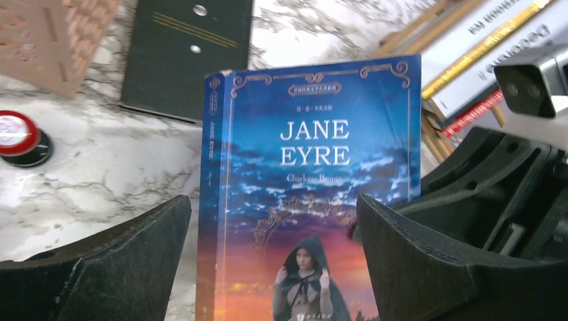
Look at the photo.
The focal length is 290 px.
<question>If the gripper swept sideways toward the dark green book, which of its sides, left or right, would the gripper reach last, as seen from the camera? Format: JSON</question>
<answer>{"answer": "left"}</answer>
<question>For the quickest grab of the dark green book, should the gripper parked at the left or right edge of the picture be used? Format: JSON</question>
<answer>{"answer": "left"}</answer>
